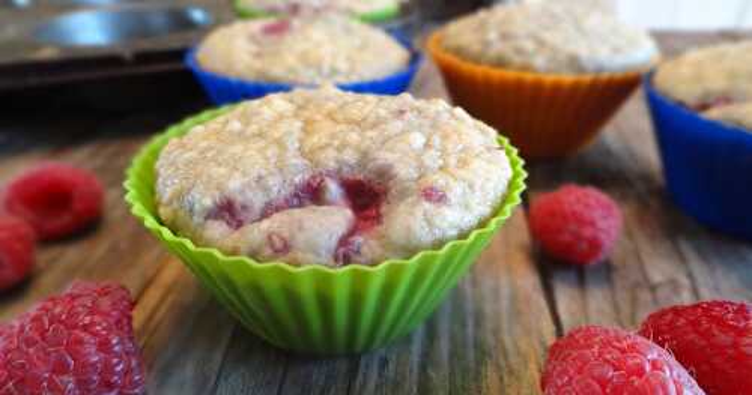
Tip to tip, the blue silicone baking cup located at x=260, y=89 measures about 57 millimeters.
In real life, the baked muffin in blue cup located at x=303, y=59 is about 63 millimeters long.
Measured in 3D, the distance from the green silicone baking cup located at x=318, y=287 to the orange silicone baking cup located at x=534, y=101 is 107 millimeters.
